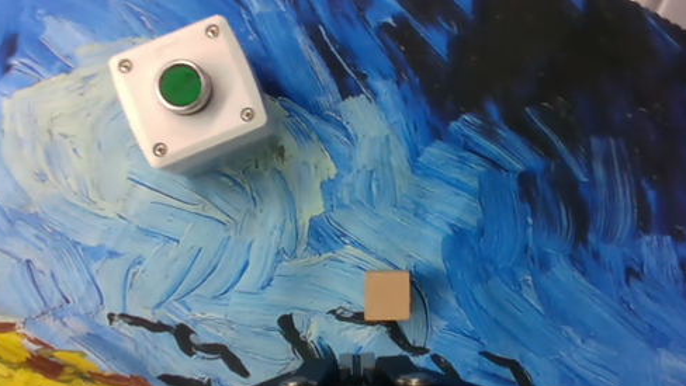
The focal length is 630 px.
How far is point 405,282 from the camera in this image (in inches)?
15.48

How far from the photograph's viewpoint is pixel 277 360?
42.0 centimetres

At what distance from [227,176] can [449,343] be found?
0.608ft

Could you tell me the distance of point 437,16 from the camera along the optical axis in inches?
17.05

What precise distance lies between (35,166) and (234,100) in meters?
0.164

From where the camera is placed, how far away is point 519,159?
425 millimetres

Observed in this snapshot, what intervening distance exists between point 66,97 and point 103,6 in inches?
2.62

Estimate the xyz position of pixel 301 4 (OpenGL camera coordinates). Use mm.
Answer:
(-28, 129, -435)

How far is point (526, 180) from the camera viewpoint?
424 millimetres

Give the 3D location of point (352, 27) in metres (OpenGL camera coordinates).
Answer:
(0.006, 0.113, -0.434)

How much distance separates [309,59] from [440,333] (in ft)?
0.670

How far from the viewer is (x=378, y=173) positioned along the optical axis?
0.427 metres

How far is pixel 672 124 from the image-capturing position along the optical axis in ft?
1.393

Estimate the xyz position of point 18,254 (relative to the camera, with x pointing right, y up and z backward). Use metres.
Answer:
(-0.212, -0.041, -0.428)

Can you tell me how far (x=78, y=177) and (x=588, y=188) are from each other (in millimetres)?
341

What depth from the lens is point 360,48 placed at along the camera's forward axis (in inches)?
17.04

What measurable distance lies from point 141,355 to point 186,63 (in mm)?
196

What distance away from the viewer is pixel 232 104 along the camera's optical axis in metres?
0.359
